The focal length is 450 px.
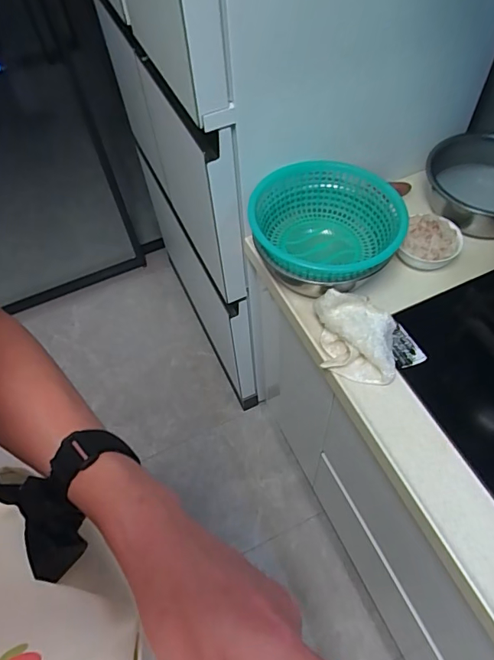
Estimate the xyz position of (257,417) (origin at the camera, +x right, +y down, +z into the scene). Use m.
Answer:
(0.036, 0.307, 1.575)

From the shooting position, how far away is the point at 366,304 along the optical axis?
0.73 metres

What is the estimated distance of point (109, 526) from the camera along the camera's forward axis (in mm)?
265

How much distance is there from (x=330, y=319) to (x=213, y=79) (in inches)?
26.37

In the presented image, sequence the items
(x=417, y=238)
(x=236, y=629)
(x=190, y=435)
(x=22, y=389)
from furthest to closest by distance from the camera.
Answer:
(x=190, y=435) → (x=417, y=238) → (x=22, y=389) → (x=236, y=629)

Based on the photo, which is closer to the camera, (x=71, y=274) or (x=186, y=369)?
(x=186, y=369)

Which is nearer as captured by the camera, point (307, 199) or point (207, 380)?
point (307, 199)

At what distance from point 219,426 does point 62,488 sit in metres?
1.28

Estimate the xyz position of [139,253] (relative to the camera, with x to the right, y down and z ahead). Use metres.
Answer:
(-0.485, -0.347, 2.028)

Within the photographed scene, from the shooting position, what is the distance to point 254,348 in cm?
142.4

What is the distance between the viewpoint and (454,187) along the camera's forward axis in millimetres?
951

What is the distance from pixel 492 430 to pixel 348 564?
0.71 metres

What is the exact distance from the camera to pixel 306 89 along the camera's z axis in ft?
2.94

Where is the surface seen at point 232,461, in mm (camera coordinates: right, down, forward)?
(-50, 441, 1509)

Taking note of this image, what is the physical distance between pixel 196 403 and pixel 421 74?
1186 mm

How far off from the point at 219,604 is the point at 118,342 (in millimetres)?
1649

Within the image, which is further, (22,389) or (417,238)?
(417,238)

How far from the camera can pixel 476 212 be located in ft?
2.76

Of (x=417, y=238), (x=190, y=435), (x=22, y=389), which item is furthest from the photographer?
(x=190, y=435)

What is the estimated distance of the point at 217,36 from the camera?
89.5 centimetres

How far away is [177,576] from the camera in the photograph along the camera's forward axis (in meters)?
0.25

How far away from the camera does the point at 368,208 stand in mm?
821

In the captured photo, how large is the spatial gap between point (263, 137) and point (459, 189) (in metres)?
0.48
